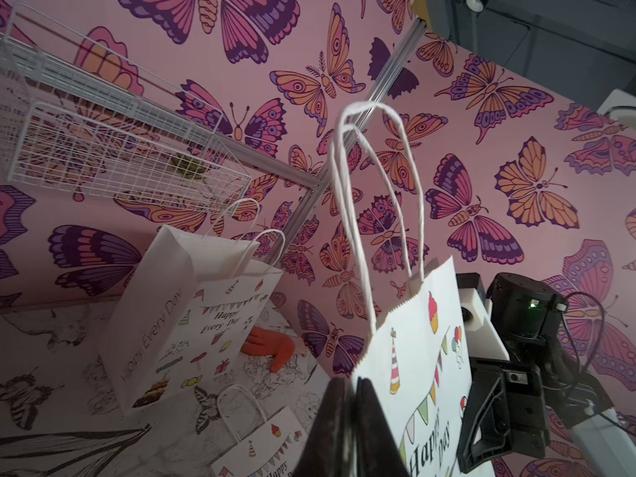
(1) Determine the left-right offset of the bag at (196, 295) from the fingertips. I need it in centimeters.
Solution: My estimate is 23.2 centimeters to the left.
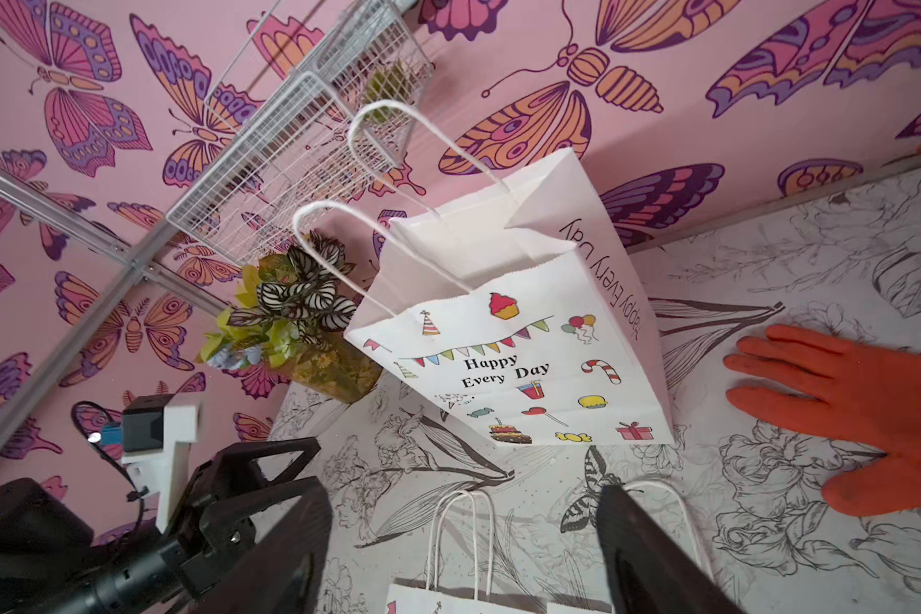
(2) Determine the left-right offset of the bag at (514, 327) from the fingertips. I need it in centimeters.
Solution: My estimate is 3.7 centimeters to the right.
